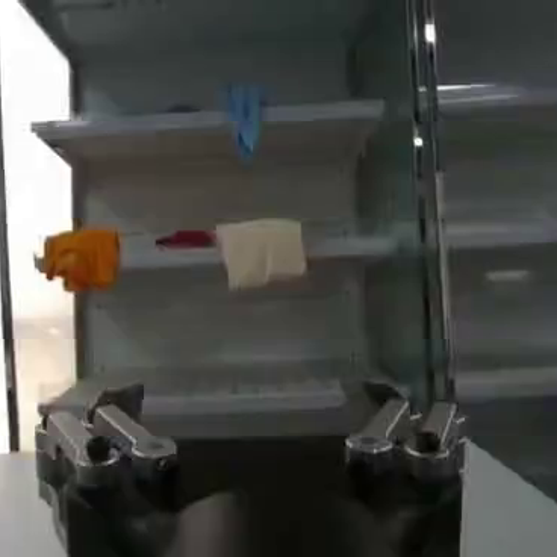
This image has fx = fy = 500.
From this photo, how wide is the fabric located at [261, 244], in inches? 7.7in
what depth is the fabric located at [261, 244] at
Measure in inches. 47.4in
